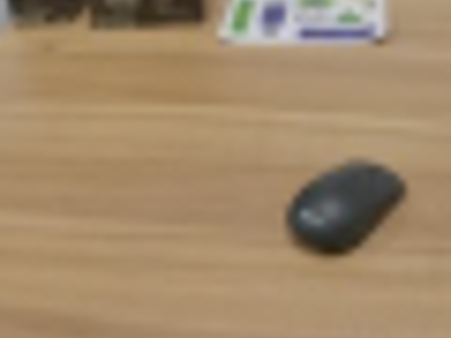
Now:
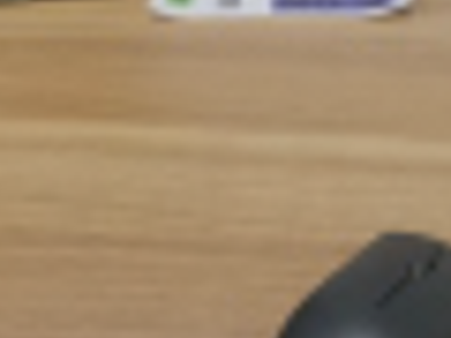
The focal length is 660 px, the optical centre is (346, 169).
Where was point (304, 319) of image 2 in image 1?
[304, 192]
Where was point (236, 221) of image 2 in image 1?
[273, 156]
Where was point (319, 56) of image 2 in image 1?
[325, 68]
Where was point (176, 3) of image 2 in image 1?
[235, 32]
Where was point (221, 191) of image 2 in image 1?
[265, 142]
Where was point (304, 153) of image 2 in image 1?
[312, 123]
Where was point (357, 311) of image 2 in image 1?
[329, 188]
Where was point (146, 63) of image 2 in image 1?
[219, 71]
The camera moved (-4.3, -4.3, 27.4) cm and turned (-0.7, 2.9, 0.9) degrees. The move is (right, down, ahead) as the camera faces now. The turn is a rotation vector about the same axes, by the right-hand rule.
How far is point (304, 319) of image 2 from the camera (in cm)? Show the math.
In image 1: (304, 192)
Lens distortion: small
Without the rotation = (304, 192) rotated by (0.7, -2.9, -0.9) degrees = (271, 185)
Disparity in y = 185 − 319 = -134 px
Pixels from centre = 185 − 169 = 16 px
Depth = (focal length × move down − pixels from centre × move ahead) / disparity = (660 × (-4.3) − 16 × 27.4) / (-134) = (-2838 − 438.4) / (-134) = -3276.4 / (-134) = 24.5 cm
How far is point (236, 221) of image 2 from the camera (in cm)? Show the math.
In image 1: (273, 156)
Lens distortion: small
Without the rotation = (273, 156) rotated by (0.7, -2.9, -0.9) degrees = (239, 149)
Disparity in y = 149 − 221 = -72 px
Pixels from centre = 149 − 169 = -20 px
Depth = (focal length × move down − pixels from centre × move ahead) / disparity = (660 × (-4.3) − (-20) × 27.4) / (-72) = (-2838 − (-548)) / (-72) = -2290 / (-72) = 31.8 cm
